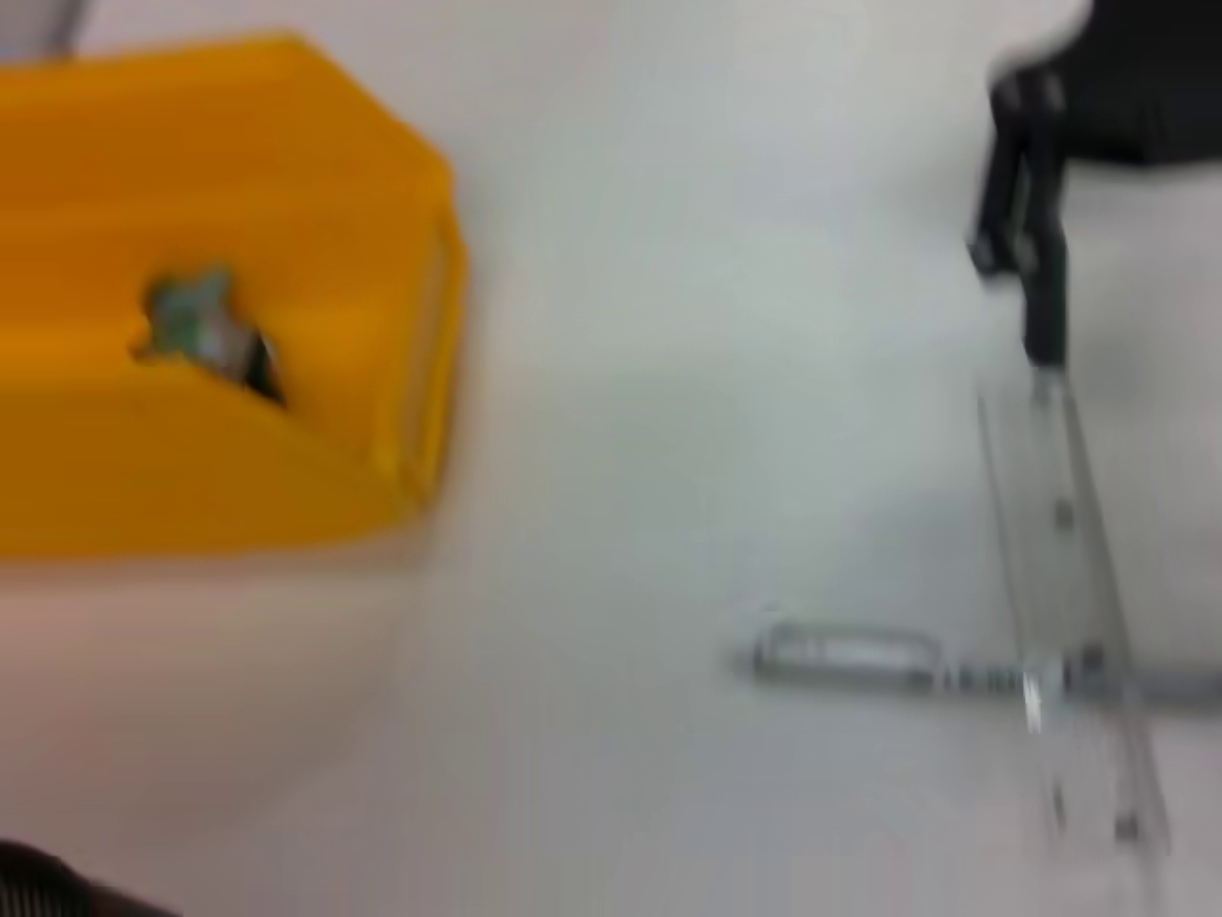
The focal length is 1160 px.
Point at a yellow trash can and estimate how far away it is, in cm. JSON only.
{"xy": [180, 163], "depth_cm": 40.0}
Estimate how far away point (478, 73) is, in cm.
52.7
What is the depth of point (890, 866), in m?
0.311
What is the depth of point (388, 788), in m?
0.349
